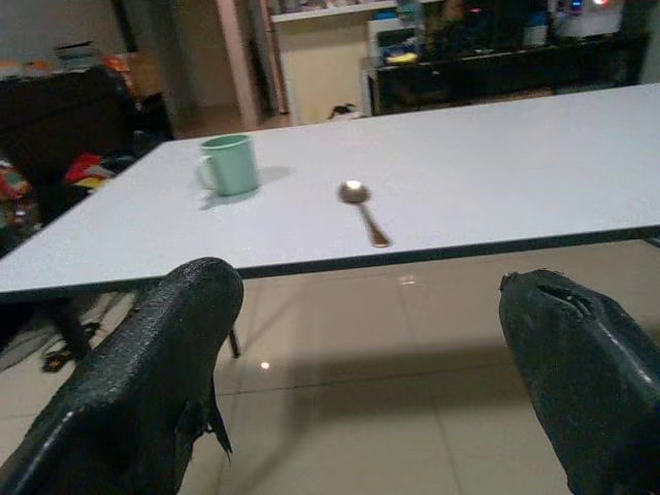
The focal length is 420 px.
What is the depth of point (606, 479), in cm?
6.6
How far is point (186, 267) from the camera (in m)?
0.094
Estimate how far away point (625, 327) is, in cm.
6.9
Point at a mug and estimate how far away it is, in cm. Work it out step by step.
Pixel: (229, 165)
Edges: (198, 170), (254, 162)
Apparent size = √((254 - 198)² + (170 - 162)²) = 57 px
Actual size ≈ 8.1 cm
Depth = focal length · actual size / apparent size = 420 · 8.1 / 57 = 59.7 cm
